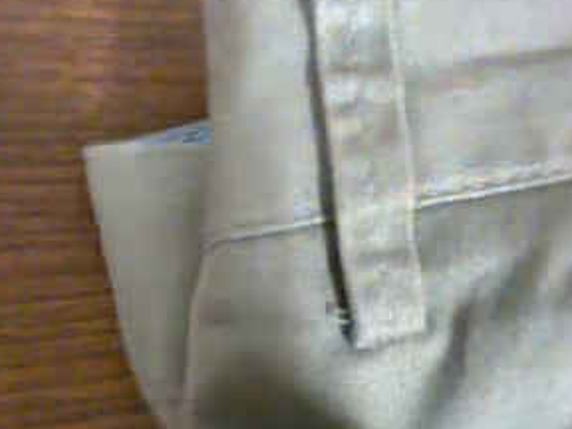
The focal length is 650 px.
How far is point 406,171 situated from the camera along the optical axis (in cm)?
9.3

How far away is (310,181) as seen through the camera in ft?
0.283

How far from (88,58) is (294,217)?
0.045 m

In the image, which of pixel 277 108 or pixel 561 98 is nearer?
pixel 277 108

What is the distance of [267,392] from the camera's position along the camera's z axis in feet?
0.273

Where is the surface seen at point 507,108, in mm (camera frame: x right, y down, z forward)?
(35, -17, 104)

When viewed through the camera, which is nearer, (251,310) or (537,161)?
(251,310)

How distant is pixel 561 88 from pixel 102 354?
86 mm

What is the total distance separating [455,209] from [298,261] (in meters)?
0.028

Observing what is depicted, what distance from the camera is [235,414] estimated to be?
0.084 metres

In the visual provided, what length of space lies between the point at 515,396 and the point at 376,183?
4.1cm

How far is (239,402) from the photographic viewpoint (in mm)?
84

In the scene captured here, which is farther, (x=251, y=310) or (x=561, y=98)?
(x=561, y=98)

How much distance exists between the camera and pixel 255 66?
0.286 ft

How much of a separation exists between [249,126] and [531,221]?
49 millimetres

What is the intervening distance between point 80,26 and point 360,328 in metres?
0.065

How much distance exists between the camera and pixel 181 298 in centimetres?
9.3

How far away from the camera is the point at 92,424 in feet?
0.316

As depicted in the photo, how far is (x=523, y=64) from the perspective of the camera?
0.107 metres

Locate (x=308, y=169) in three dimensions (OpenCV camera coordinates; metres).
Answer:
(0.003, -0.006, 0.087)

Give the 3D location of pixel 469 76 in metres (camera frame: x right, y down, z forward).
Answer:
(0.029, -0.021, 0.102)
